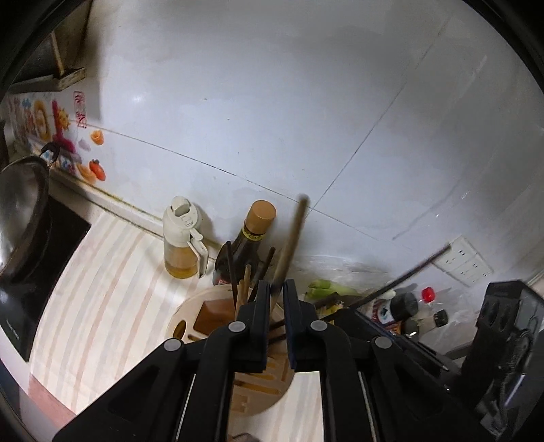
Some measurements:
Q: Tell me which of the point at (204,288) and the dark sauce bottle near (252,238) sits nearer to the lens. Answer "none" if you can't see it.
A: the dark sauce bottle near (252,238)
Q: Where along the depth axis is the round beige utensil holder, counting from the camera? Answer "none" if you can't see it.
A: 18.8 centimeters
